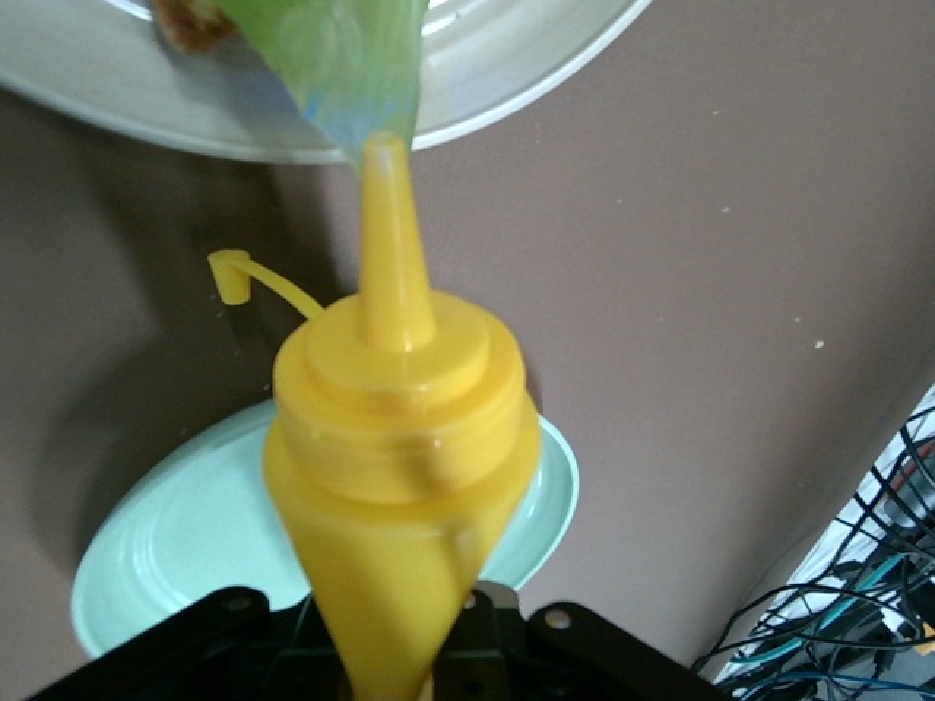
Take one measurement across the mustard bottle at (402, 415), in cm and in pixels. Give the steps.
Real size: about 4.5 cm
Opposite edges: (264, 471), (523, 367)
Size in the image = sqrt((523 - 264)^2 + (471 - 367)^2) = 279 px
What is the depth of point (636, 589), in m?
0.441
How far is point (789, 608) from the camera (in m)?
0.622
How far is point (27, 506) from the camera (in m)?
0.185
